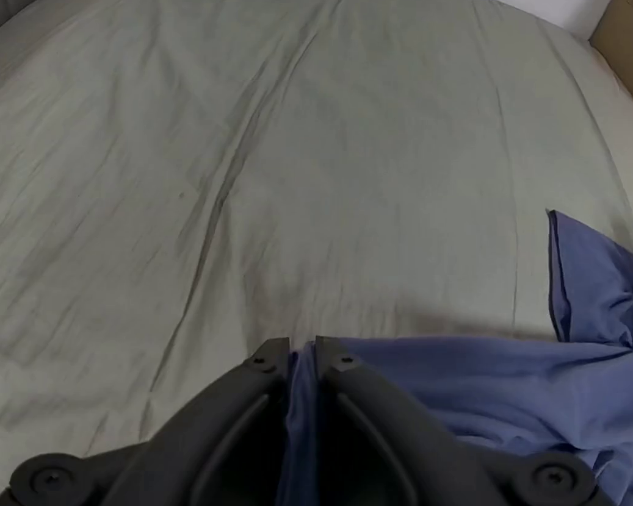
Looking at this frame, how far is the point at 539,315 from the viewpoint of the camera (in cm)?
26.3

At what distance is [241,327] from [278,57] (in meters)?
0.32

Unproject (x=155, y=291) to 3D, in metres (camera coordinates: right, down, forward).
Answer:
(-0.111, 0.029, 0.225)

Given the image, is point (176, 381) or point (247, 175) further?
point (247, 175)

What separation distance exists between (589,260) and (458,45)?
389 millimetres

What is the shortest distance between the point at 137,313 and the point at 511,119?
46.5 centimetres

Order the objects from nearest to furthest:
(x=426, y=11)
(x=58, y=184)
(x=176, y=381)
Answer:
(x=176, y=381)
(x=58, y=184)
(x=426, y=11)

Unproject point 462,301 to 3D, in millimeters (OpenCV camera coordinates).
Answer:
(114, 41, 259)

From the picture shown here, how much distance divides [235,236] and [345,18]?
0.40 meters

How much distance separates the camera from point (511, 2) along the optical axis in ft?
2.23

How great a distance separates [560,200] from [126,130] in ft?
1.53

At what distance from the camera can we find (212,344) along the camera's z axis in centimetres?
21.7

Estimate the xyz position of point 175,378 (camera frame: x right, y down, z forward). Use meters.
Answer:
(-0.088, 0.083, 0.202)

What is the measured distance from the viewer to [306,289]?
0.24 m

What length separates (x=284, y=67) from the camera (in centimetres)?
35.8

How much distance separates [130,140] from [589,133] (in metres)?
0.63

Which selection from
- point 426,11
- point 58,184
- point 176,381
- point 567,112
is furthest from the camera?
point 426,11

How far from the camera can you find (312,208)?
0.906 feet

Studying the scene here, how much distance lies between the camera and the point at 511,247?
11.44 inches

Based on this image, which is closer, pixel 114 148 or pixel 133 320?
pixel 133 320

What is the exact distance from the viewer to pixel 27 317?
19.5cm

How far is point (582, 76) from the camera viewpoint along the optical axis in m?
0.54

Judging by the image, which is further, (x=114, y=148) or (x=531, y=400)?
(x=114, y=148)
